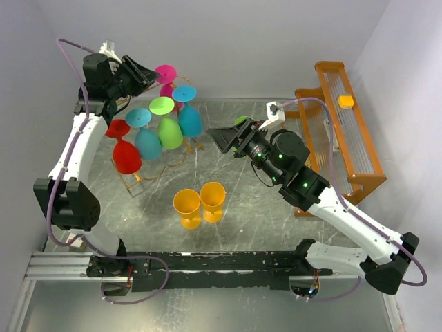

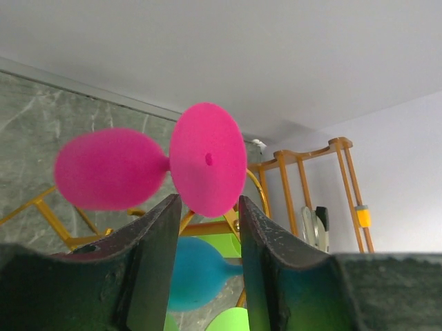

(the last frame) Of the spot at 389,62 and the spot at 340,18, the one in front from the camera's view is the spot at 340,18.
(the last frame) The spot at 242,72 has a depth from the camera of 53.9 cm.
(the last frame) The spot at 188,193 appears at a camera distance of 16.1 cm.
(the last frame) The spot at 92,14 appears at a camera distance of 35.7 cm.
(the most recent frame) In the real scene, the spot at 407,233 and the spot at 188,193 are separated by 77.6 cm, point to point.
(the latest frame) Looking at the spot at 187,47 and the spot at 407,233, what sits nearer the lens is the spot at 187,47.
